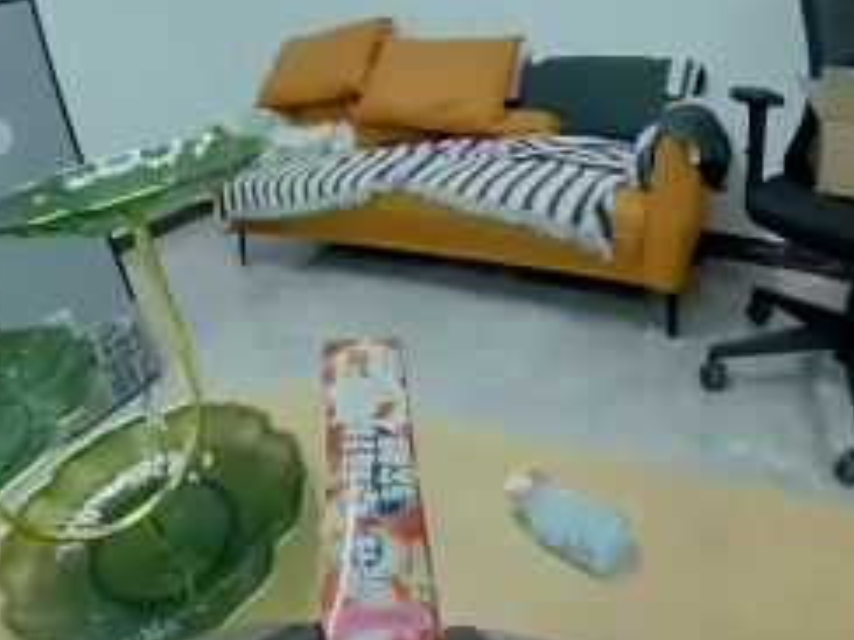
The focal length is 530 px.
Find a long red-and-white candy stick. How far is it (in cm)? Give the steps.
Pixel: (379, 494)
Edges: (323, 526), (425, 526)
Apparent size = 425 − 323 = 102 px
True size ≈ 2.4 cm
Depth = focal length × true size ÷ apparent size = 530 × 2.4 ÷ 102 = 12.5 cm
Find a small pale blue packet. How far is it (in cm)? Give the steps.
Pixel: (575, 522)
Edges: (507, 491), (624, 554)
Apparent size = √((624 − 507)² + (554 − 491)²) = 133 px
True size ≈ 8.6 cm
Depth = focal length × true size ÷ apparent size = 530 × 8.6 ÷ 133 = 34.3 cm
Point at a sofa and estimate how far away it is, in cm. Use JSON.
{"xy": [481, 232], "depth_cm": 140.6}
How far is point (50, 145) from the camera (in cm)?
108.5
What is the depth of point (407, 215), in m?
1.510
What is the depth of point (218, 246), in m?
2.465
